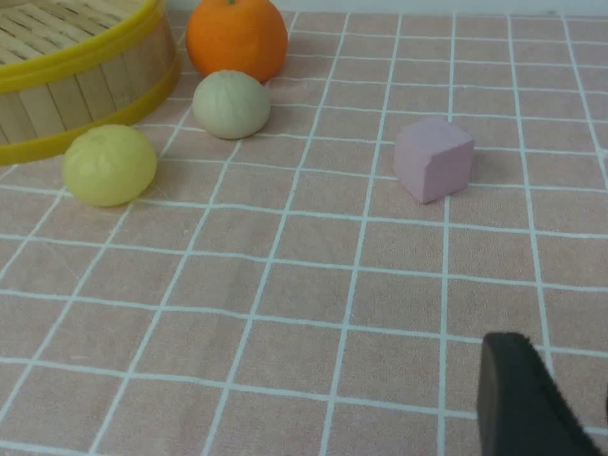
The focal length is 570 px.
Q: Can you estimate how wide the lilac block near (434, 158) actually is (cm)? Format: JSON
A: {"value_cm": 5.1}
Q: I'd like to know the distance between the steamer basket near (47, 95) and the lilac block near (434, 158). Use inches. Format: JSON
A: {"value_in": 9.9}
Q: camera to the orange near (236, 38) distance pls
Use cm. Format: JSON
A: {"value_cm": 42.3}
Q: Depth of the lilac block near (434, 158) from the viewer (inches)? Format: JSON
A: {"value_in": 12.8}
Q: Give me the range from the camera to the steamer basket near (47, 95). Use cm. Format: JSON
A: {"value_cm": 37.5}
